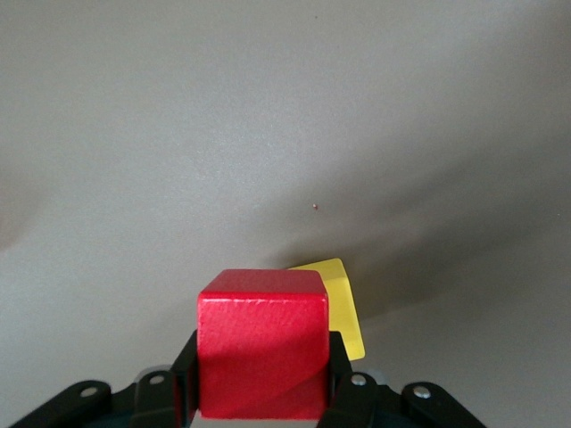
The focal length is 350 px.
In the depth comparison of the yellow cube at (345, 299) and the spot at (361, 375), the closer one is the spot at (361, 375).
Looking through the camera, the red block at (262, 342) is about 0.131 meters away.
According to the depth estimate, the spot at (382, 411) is 0.105 meters from the camera.
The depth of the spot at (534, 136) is 0.227 meters.
